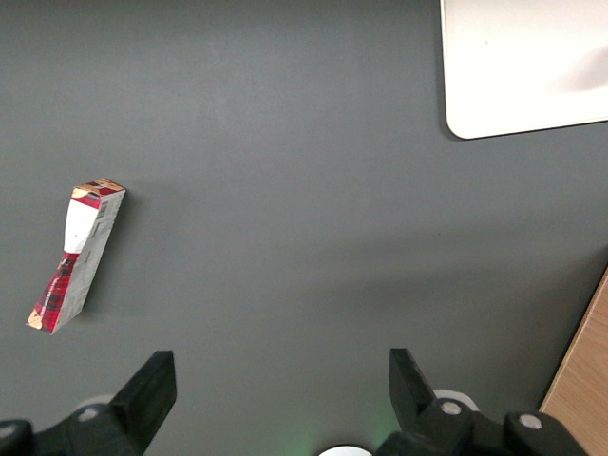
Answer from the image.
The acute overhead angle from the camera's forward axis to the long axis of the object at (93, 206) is 25°.
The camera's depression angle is 78°.
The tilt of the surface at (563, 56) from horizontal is 0°.
